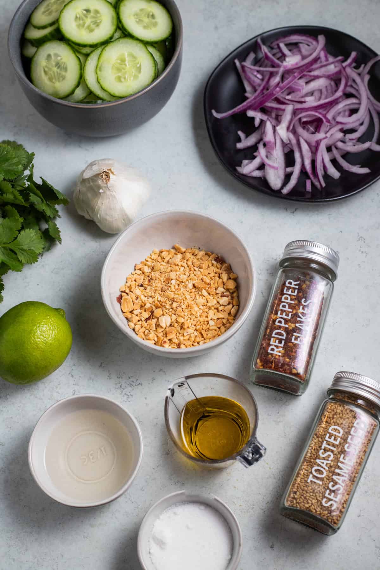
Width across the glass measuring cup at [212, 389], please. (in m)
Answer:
Approx. 0.060 m
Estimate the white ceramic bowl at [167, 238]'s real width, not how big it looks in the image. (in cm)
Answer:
Approx. 10.3 cm
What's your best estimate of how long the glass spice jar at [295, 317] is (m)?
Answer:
Approx. 0.104 m
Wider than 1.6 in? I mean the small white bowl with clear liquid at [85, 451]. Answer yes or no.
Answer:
Yes
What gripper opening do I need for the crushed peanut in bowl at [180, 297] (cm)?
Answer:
Approx. 8.1 cm
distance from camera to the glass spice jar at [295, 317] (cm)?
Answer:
Approx. 55.0 cm
